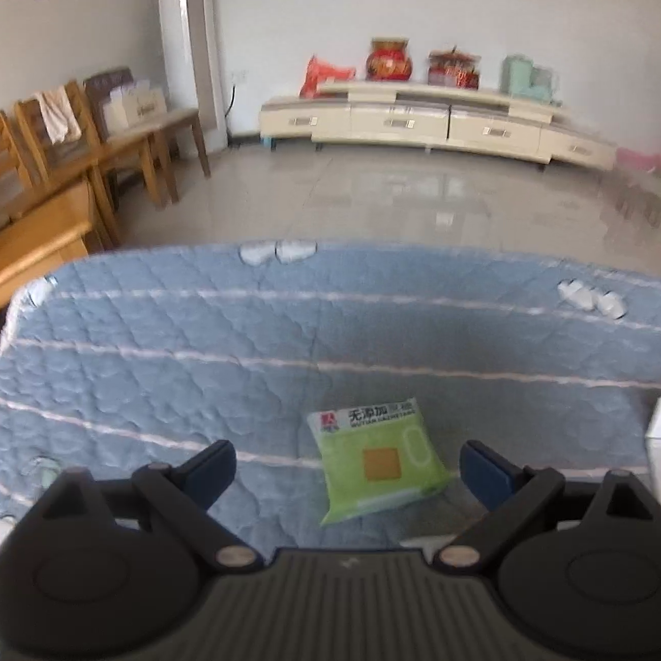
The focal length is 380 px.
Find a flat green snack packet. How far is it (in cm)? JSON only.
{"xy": [381, 459], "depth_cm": 15.3}
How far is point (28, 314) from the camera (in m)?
0.27
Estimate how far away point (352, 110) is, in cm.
176.5
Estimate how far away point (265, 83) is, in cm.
184.9
